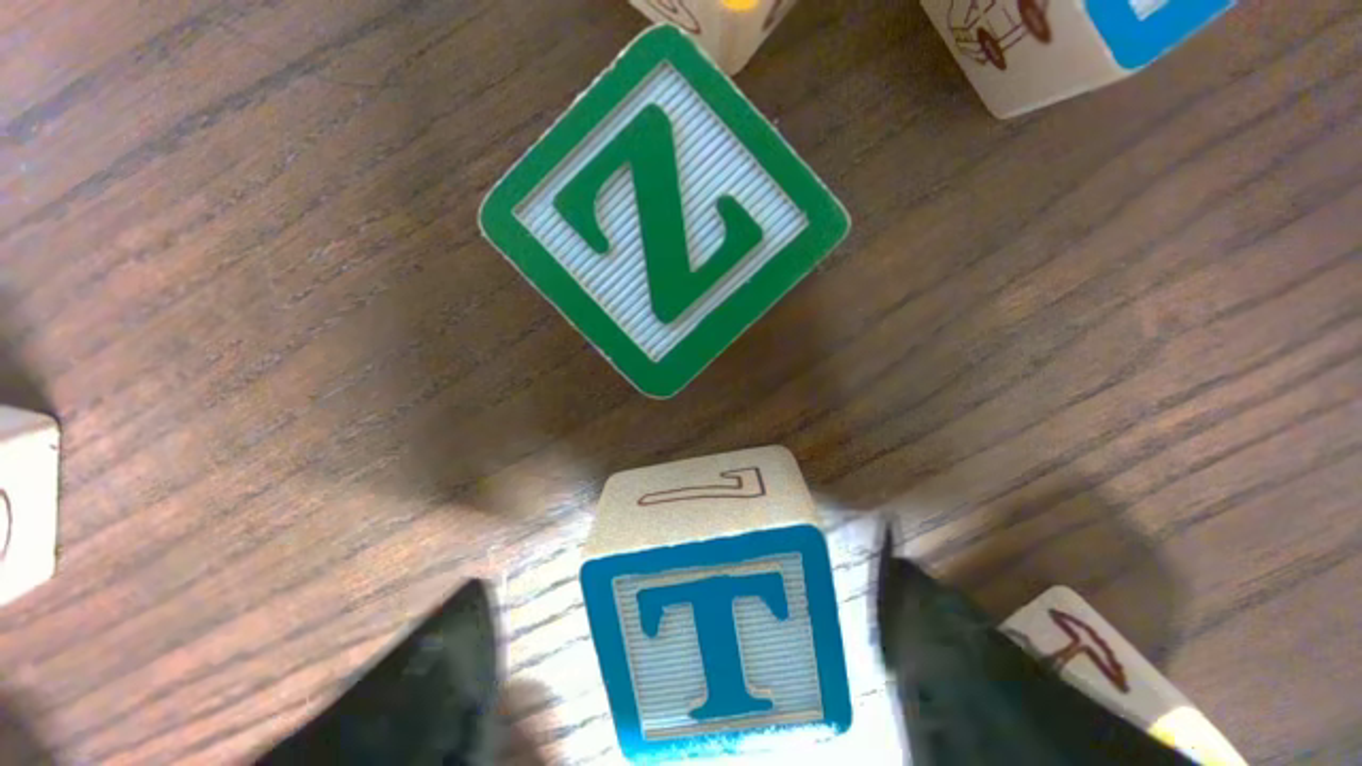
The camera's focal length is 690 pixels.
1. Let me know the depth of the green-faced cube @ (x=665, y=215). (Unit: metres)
0.073 m
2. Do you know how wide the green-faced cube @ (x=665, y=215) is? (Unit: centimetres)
3.0 cm
